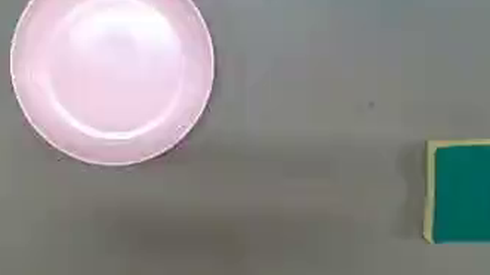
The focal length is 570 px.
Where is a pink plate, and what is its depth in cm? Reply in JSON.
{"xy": [113, 48], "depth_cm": 57.4}
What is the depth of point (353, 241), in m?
0.60
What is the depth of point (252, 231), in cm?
60.1
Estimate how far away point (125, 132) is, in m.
0.58
